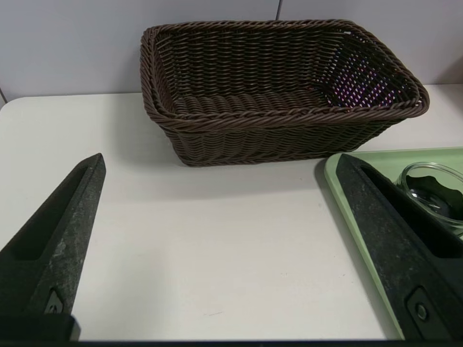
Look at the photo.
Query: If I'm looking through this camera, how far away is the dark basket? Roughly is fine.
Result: 472 mm
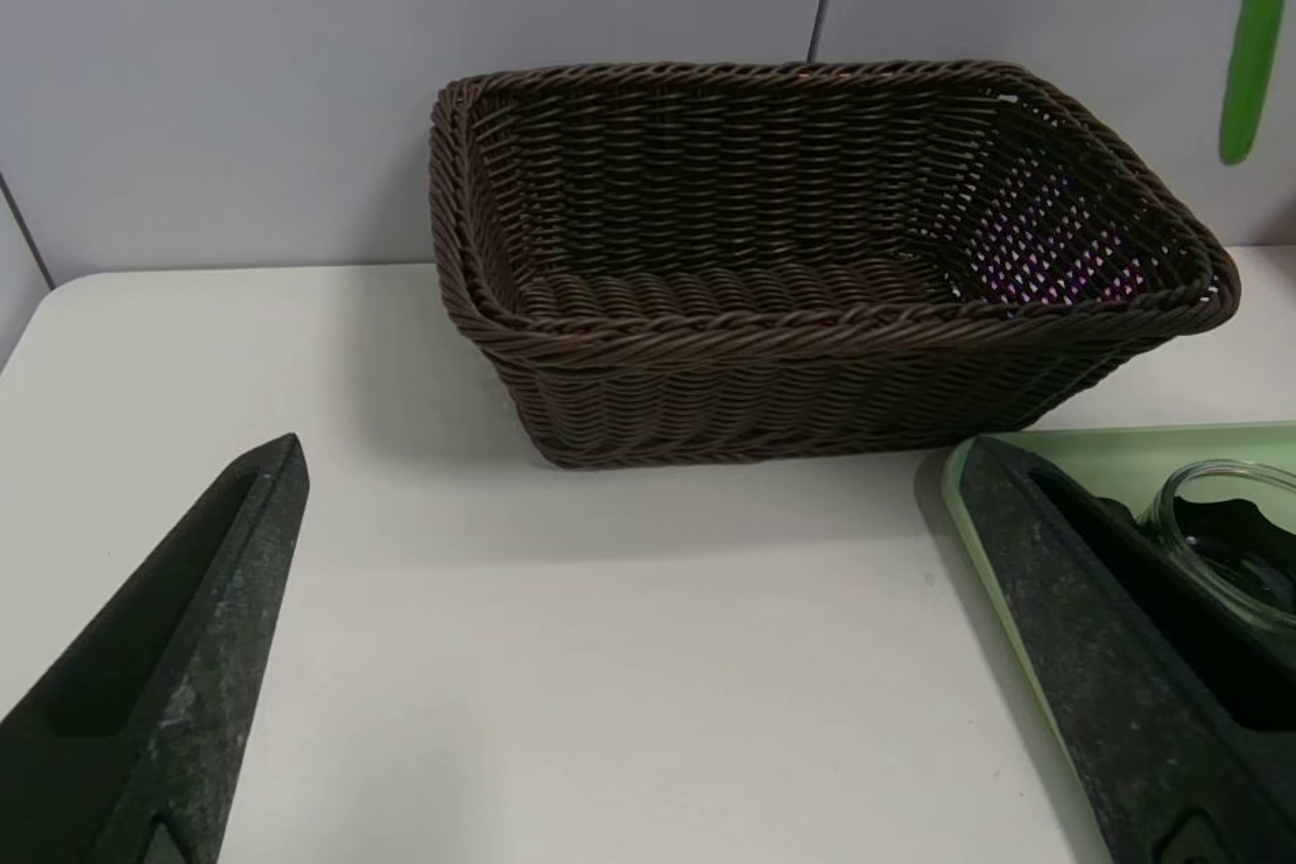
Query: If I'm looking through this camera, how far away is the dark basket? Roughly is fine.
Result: 477 mm
